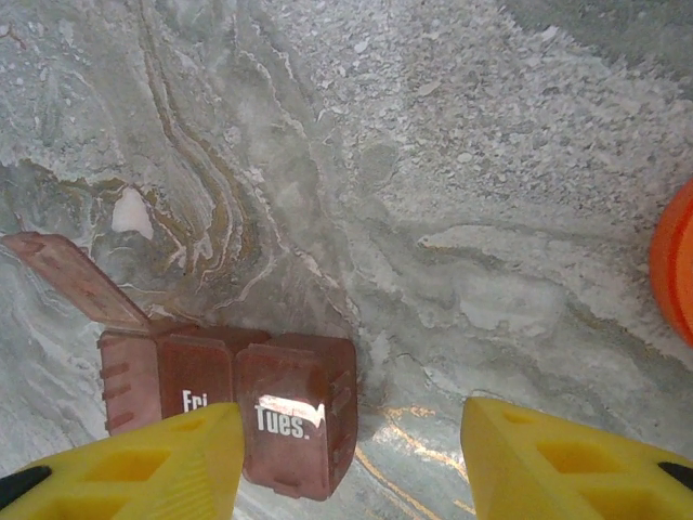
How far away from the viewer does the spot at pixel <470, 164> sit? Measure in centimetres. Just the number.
10.7
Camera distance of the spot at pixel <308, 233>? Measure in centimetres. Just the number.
12.8
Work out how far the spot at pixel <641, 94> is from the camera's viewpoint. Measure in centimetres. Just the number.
9.1
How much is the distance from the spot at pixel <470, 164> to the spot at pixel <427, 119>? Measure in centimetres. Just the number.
1.6
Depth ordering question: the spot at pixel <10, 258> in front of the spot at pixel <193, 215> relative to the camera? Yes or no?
no
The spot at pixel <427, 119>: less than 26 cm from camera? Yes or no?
yes
